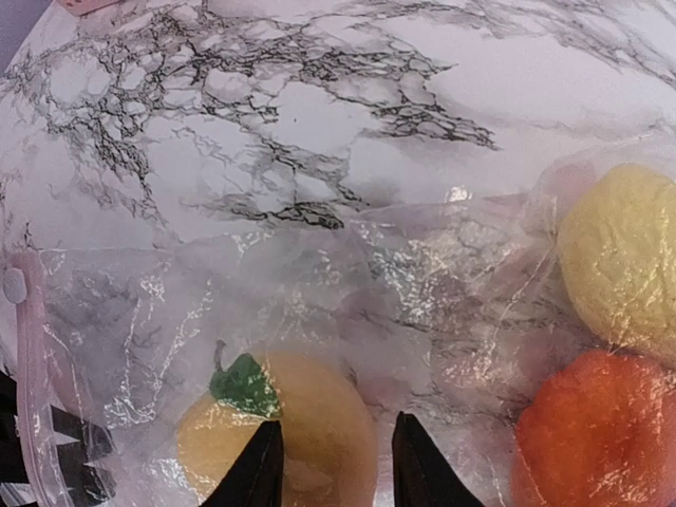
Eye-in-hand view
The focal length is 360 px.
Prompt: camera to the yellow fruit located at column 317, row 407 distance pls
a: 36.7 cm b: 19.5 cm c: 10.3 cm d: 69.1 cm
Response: c

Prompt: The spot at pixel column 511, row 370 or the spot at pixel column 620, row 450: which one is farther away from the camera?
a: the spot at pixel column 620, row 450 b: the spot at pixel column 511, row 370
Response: b

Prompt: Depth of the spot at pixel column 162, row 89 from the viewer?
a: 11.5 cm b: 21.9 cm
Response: b

